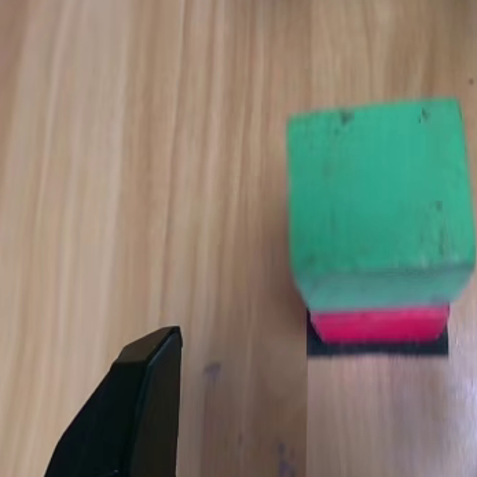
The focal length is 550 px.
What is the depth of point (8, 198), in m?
0.236
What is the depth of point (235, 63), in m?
0.229
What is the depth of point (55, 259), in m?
0.225
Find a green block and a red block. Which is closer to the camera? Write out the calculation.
Green block: at (381, 215), depth ≈ 11.9 cm
Red block: at (421, 323), depth ≈ 16.5 cm
Compare the depths: 11.9 < 16.5
Closer to the camera: green block
